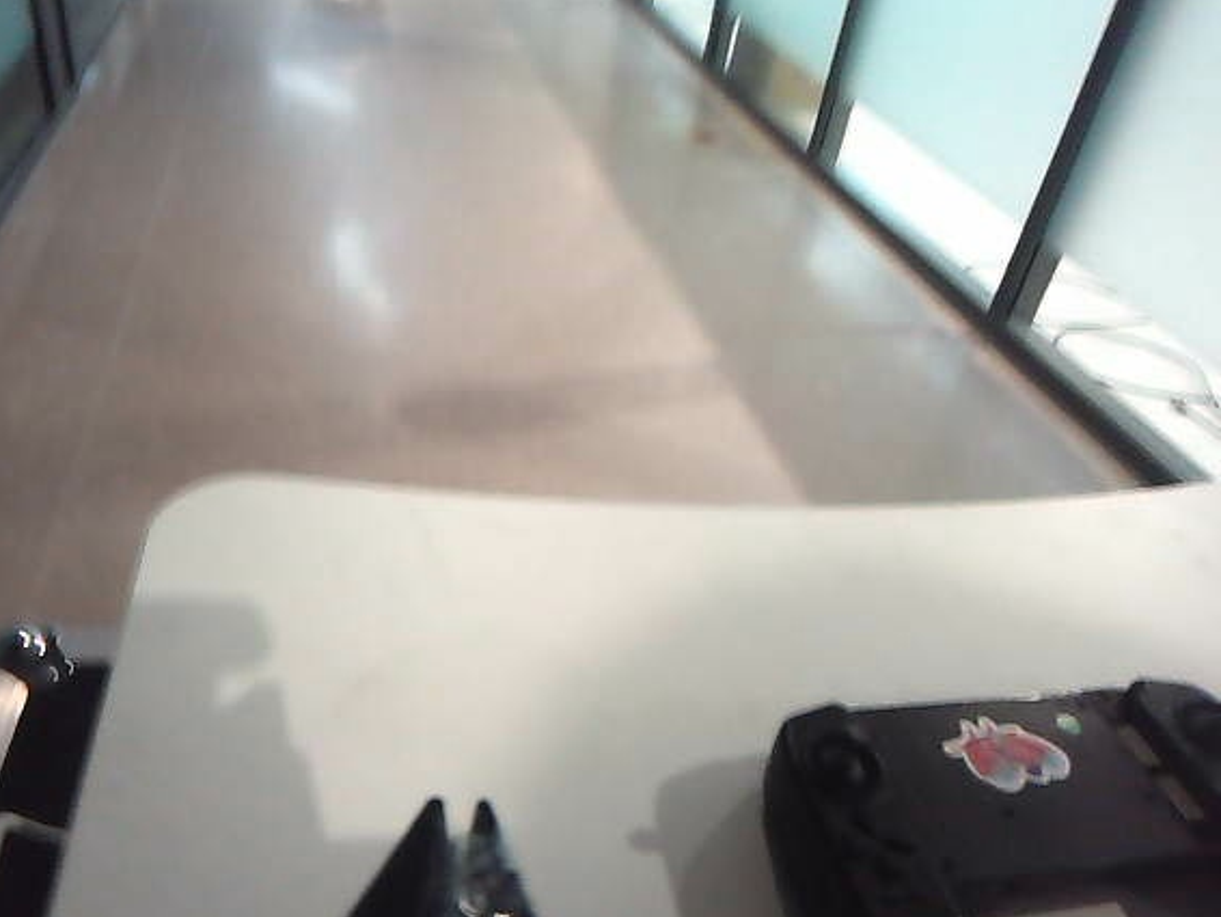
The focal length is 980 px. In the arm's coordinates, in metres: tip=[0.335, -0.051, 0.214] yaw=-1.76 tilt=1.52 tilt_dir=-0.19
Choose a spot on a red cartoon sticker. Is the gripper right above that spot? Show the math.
Red cartoon sticker: at (1008, 756)
Where the gripper would land: below the image
Error right in the image ≈ 0.207 m
Error up in the image ≈ 0.210 m
Image right, in the arm's axes = (cos(yaw), sin(yaw)) = (cos(-1.76), sin(-1.76)) = (-0.188, -0.982)
Image up, in the arm's axes = (-sin(yaw), cos(yaw)) = (0.982, -0.188)
Move = error right * image right + error up * image up = 0.207 * (-0.188, -0.982) + 0.210 * (0.982, -0.188) = (0.167, -0.243) m
New position = tip + move = (0.335, -0.051) + (0.167, -0.243) = (0.502, -0.294) m
Length of the move = sqrt(0.167^2 + (-0.243)^2) = 0.295 m
Lined up (within 0.02 m)? 0.295 >= 0.02, so no
